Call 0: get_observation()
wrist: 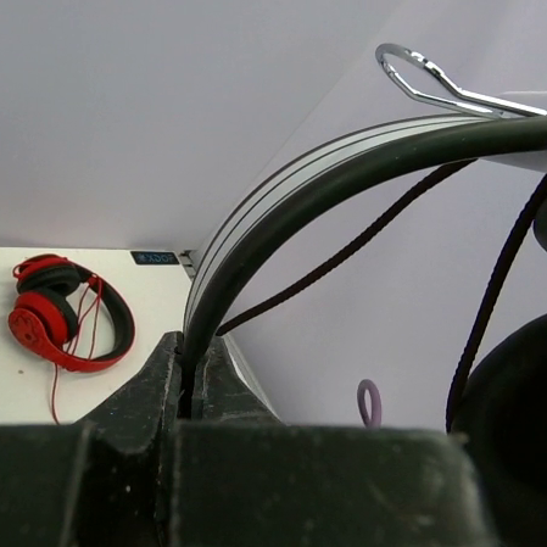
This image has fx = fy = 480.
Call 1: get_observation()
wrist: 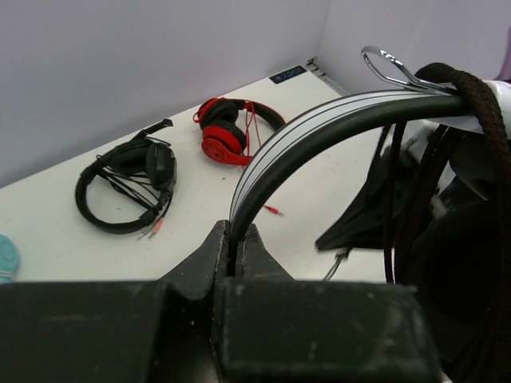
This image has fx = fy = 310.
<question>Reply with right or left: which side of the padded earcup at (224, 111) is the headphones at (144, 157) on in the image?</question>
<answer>Left</answer>
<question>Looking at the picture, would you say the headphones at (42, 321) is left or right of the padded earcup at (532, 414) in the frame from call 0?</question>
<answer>Left</answer>
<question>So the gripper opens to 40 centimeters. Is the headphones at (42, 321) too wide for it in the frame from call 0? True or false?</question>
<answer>False</answer>
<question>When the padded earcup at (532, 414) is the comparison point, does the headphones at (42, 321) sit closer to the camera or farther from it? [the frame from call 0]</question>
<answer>Farther</answer>
